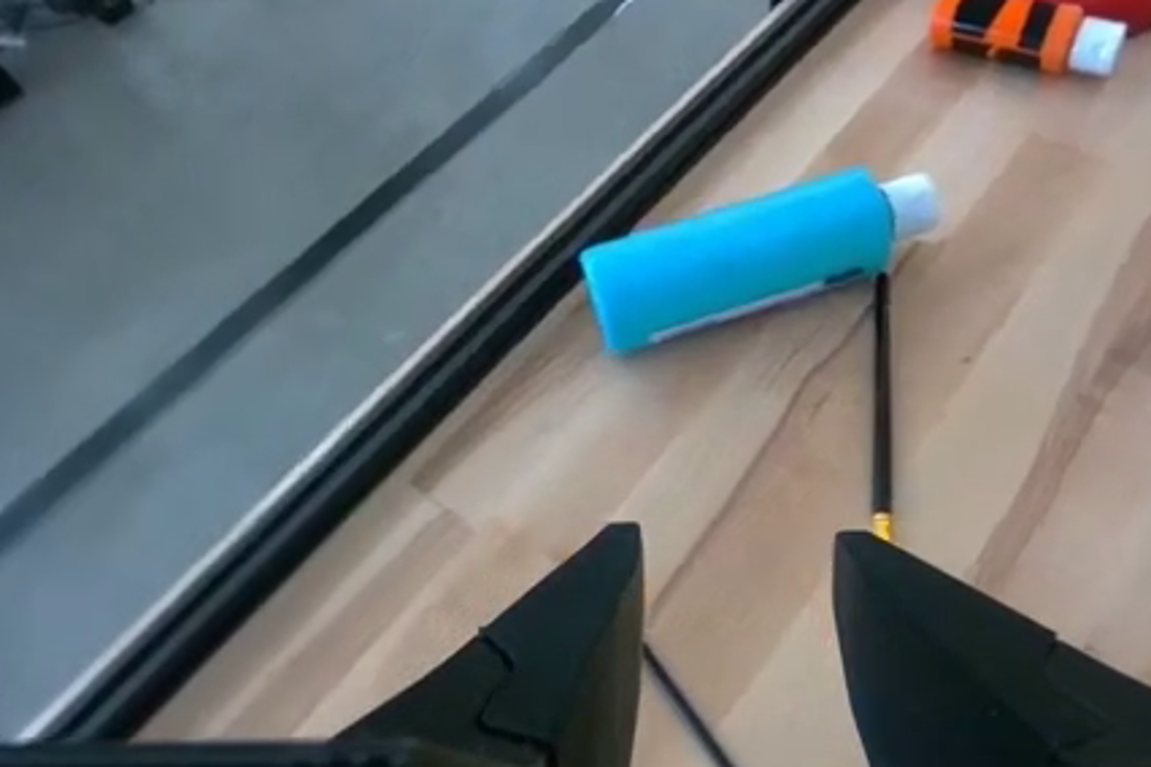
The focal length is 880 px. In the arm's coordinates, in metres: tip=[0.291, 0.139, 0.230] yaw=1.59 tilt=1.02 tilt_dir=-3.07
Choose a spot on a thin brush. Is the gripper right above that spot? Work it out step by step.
Thin brush: pixel (882, 417)
Going straight down, the gripper lands: below the image
Error right in the image: about 0.064 m
Error up in the image: about 0.175 m
Image right, in the arm's axes = (cos(yaw), sin(yaw)) = (cos(1.59), sin(1.59)) = (-0.019, 1.000)
Image up, in the arm's axes = (-sin(yaw), cos(yaw)) = (-1.000, -0.019)
Move = error right * image right + error up * image up = 0.064 * (-0.019, 1.000) + 0.175 * (-1.000, -0.019) = (-0.176, 0.061) m
Target = tip + move = (0.291, 0.139) + (-0.176, 0.061) = (0.115, 0.200) m
Length of the move = sqrt((-0.176)^2 + 0.061^2) = 0.186 m
Lined up (within 0.02 m)? 0.186 >= 0.02, so no
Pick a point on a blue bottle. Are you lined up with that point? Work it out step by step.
Blue bottle: pixel (747, 260)
Going straight down, the gripper lands: below the image
Error right in the image: about 0.013 m
Error up in the image: about 0.236 m
Image right, in the arm's axes = (cos(yaw), sin(yaw)) = (cos(1.59), sin(1.59)) = (-0.019, 1.000)
Image up, in the arm's axes = (-sin(yaw), cos(yaw)) = (-1.000, -0.019)
Move = error right * image right + error up * image up = 0.013 * (-0.019, 1.000) + 0.236 * (-1.000, -0.019) = (-0.236, 0.009) m
Target = tip + move = (0.291, 0.139) + (-0.236, 0.009) = (0.055, 0.148) m
Length of the move = sqrt((-0.236)^2 + 0.009^2) = 0.236 m
Lined up (within 0.02 m)? 0.236 >= 0.02, so no
